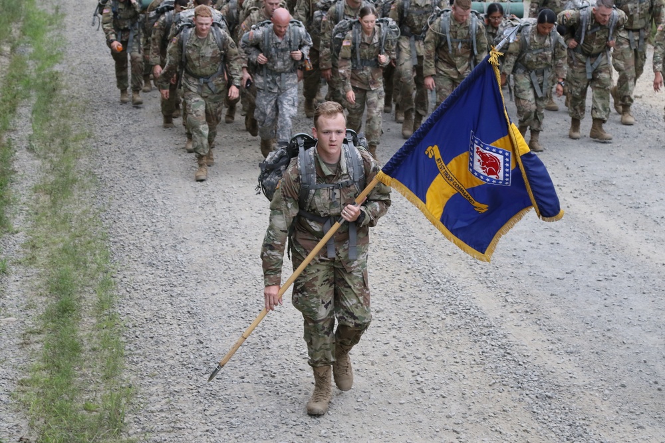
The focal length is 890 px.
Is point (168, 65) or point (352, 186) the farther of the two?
point (168, 65)

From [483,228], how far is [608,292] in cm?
261

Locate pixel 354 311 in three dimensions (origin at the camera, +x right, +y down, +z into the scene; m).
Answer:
(0.15, 0.61, 6.05)

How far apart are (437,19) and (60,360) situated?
7.04 meters

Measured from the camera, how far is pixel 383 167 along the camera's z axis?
19.4ft

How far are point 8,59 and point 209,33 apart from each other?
7.72 m

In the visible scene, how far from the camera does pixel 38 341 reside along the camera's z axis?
289 inches

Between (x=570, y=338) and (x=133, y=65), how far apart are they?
9543 millimetres

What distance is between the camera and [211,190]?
35.3ft

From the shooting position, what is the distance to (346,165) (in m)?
5.86

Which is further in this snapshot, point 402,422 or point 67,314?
point 67,314

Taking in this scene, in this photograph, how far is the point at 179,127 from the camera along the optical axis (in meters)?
13.4

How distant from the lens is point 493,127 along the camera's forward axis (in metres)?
5.63

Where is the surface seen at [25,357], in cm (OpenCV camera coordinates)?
(-243, 108, 706)

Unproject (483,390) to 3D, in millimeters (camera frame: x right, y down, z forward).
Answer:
(1104, 1238, 6504)

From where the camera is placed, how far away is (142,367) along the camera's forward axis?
688cm

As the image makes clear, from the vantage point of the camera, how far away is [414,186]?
19.6ft

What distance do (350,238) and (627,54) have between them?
8258 millimetres

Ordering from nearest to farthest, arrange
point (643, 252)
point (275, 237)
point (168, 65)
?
point (275, 237), point (643, 252), point (168, 65)

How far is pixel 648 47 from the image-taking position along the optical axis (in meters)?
17.8

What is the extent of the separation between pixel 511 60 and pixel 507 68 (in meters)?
0.12

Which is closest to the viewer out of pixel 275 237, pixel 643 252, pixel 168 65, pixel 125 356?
pixel 275 237

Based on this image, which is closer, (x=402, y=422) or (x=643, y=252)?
(x=402, y=422)
